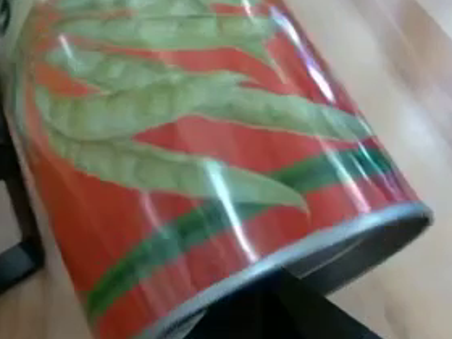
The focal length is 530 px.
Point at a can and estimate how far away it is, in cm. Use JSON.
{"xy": [215, 175], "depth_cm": 8.1}
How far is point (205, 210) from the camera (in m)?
0.080
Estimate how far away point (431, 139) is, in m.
0.192
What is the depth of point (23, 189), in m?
0.122
